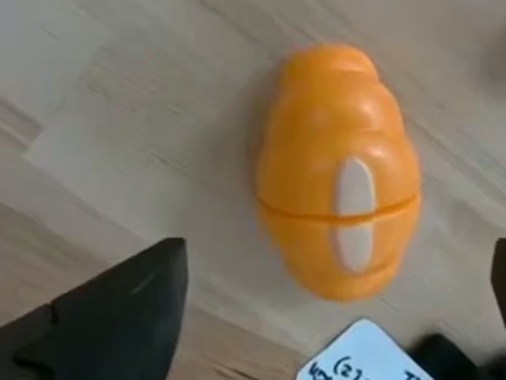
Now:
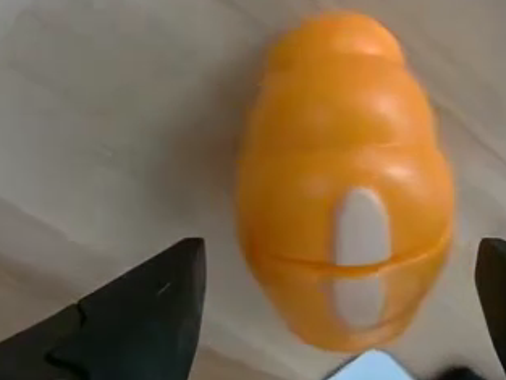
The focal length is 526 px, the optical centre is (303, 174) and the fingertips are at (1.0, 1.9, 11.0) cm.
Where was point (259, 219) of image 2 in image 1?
[277, 190]
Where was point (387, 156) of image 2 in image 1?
[371, 138]
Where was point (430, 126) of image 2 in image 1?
[400, 121]
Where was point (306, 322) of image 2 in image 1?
[314, 272]
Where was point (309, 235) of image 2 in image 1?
[317, 196]
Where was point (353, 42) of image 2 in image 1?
[343, 63]
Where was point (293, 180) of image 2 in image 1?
[307, 155]
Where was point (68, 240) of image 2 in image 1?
[121, 227]
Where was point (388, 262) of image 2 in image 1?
[375, 214]
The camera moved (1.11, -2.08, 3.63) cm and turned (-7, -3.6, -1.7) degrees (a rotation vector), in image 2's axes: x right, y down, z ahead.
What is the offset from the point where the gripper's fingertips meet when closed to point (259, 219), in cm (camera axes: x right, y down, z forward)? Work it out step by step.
In image 1: (277, 190)
Lens distortion: small
Corrected for the turn = (277, 190) rotated by (7, 3.6, 1.7) degrees = (311, 125)
Disparity in y = 125 - 219 = -94 px
Pixels from centre = 125 - 174 = -49 px
Depth = (focal length * move down - pixels from centre * move ahead) / disparity = (526 * (-2.08) - (-49) * 3.63) / (-94) = (-1094.08 - (-177.87)) / (-94) = -916.21 / (-94) = 9.7 cm
Right of the camera = (x - centre x) * depth / focal length = (259 - 303) * 9.7 / 526 = -0.8 cm
Down from the camera = (y - centre y) * depth / focal length = (219 - 174) * 9.7 / 526 = 0.8 cm
Offset = (right, down, depth) - fingertips = (-0.8, 0.8, 9.7) - (1.0, 1.9, 11.0) = (-1.8, -1.1, -1.3) cm
Would the fingertips close on that exact spot? maybe
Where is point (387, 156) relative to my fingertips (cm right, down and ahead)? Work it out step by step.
In image 1: (371, 138)
Lens distortion: small
Corrected for the turn = (371, 138) rotated by (7, 3.6, 1.7) degrees = (408, 74)
Disparity in y = 74 - 156 = -82 px
Pixels from centre = 74 - 174 = -100 px
Depth = (focal length * move down - pixels from centre * move ahead) / disparity = (526 * (-2.08) - (-100) * 3.63) / (-82) = (-1094.08 - (-363)) / (-82) = -731.08 / (-82) = 8.9 cm
Right of the camera = (x - centre x) * depth / focal length = (387 - 303) * 8.9 / 526 = 1.4 cm
Down from the camera = (y - centre y) * depth / focal length = (156 - 174) * 8.9 / 526 = -0.3 cm
Offset = (right, down, depth) - fingertips = (1.4, -0.3, 8.9) - (1.0, 1.9, 11.0) = (0.4, -2.2, -2.1) cm
Would the fingertips close on that exact spot? no
